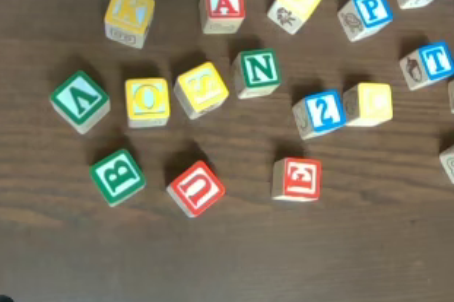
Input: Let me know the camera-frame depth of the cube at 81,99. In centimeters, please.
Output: Somewhere near 33.3 cm.
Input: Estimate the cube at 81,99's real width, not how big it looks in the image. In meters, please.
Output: About 0.034 m, judging by the image.
